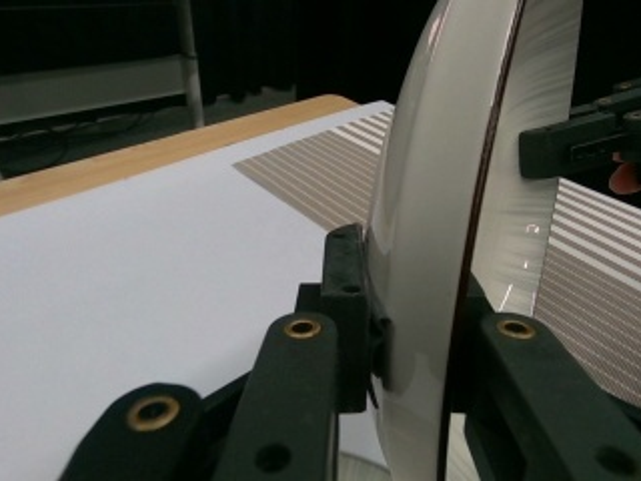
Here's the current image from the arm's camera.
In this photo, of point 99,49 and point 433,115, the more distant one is point 99,49.
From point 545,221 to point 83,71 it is 171 centimeters.
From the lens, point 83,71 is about 153 centimeters away.
